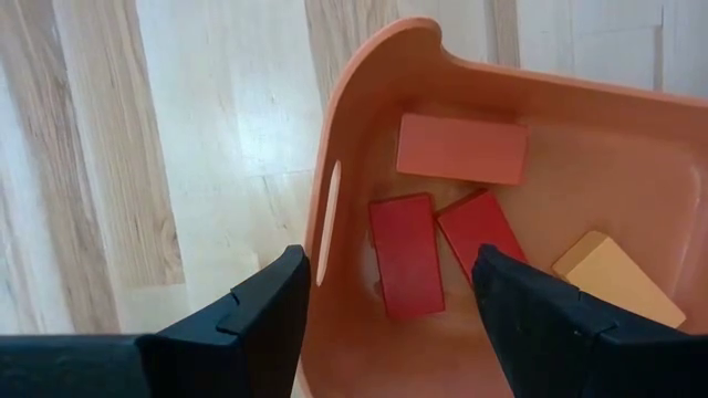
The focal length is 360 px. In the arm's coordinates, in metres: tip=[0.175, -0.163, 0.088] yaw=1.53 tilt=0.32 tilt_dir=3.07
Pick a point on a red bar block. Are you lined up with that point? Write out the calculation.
Red bar block: at (402, 216)
Where the gripper would land: (375, 234)
Error right in the picture ≈ 0.014 m
Error up in the picture ≈ 0.010 m
Picture right, in the arm's axes = (cos(yaw), sin(yaw)) = (cos(1.53), sin(1.53)) = (0.041, 0.999)
Picture up, in the arm's axes = (-sin(yaw), cos(yaw)) = (-0.999, 0.041)
Move = error right × picture right + error up × picture up = 0.014 × (0.041, 0.999) + 0.010 × (-0.999, 0.041) = (-0.009, 0.014) m
Goal = tip + move = (0.175, -0.163) + (-0.009, 0.014) = (0.166, -0.149) m
Distance to move = √((-0.009)² + 0.014²) = 0.017 m
Lined up (within 0.02 m)? 0.017 < 0.02, so yes
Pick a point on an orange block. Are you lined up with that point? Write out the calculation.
Orange block: at (450, 148)
Where the gripper would land: (375, 234)
Error right in the picture ≈ 0.036 m
Error up in the picture ≈ 0.044 m
Picture right, in the arm's axes = (cos(yaw), sin(yaw)) = (cos(1.53), sin(1.53)) = (0.041, 0.999)
Picture up, in the arm's axes = (-sin(yaw), cos(yaw)) = (-0.999, 0.041)
Move = error right × picture right + error up × picture up = 0.036 × (0.041, 0.999) + 0.044 × (-0.999, 0.041) = (-0.042, 0.038) m
Goal = tip + move = (0.175, -0.163) + (-0.042, 0.038) = (0.133, -0.125) m
Distance to move = √((-0.042)² + 0.038²) = 0.057 m
Lined up (within 0.02 m)? 0.057 ≥ 0.02, so no
